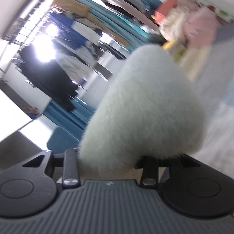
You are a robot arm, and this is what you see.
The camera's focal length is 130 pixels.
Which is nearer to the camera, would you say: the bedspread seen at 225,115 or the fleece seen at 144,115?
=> fleece
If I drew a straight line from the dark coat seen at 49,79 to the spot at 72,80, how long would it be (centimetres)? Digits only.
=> 36.5
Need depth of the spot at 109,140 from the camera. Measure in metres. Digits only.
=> 0.079
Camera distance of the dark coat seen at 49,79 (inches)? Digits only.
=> 41.8
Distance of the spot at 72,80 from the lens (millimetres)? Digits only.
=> 1401
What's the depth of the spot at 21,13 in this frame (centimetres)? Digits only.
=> 101.0
